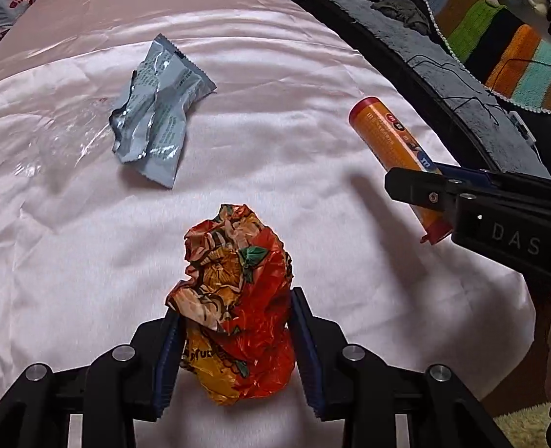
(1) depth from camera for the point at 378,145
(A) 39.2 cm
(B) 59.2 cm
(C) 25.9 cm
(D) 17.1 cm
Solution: D
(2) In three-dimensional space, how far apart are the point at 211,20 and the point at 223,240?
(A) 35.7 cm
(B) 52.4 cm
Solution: A
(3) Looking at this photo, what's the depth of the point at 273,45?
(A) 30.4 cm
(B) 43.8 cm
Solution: A
